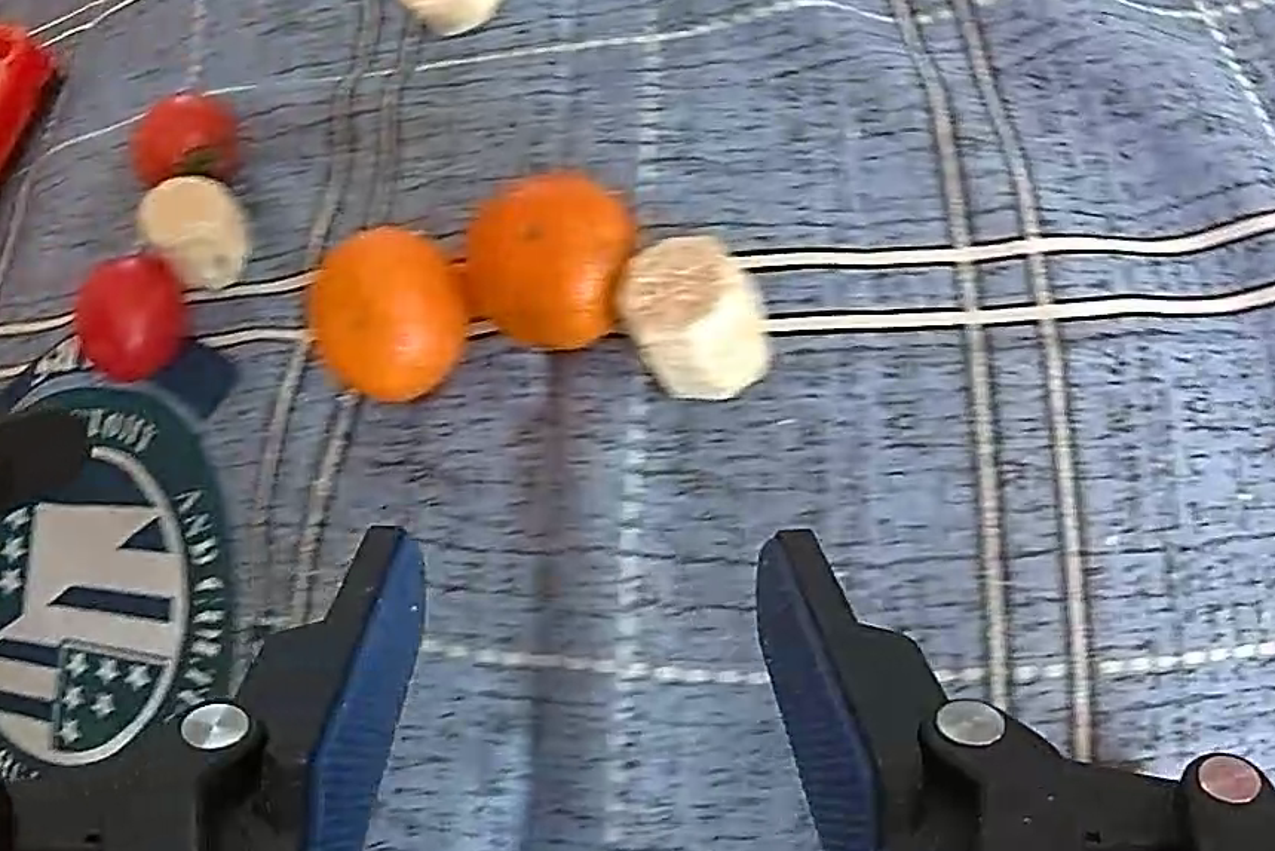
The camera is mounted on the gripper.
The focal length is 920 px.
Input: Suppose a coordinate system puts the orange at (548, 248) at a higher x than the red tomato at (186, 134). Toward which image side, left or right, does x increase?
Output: right
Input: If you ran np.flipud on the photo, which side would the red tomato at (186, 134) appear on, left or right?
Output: left
